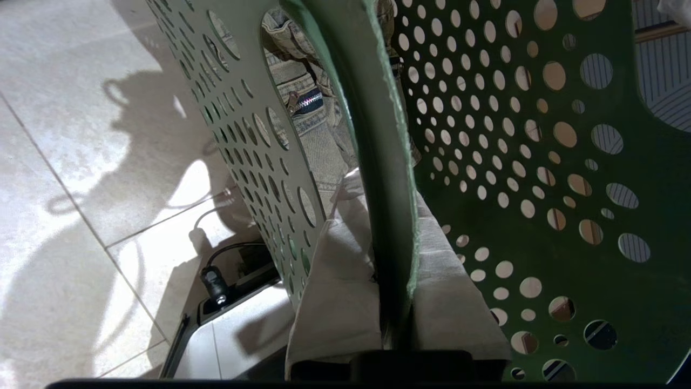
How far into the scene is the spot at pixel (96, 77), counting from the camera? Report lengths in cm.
59.2 cm
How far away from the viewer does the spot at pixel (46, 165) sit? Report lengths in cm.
57.0 cm
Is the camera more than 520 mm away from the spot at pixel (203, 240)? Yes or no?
yes
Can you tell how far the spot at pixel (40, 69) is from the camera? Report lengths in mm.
560 mm
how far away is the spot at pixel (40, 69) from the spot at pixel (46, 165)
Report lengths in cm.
15.4 cm
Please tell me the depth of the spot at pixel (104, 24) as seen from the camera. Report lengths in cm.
59.2 cm
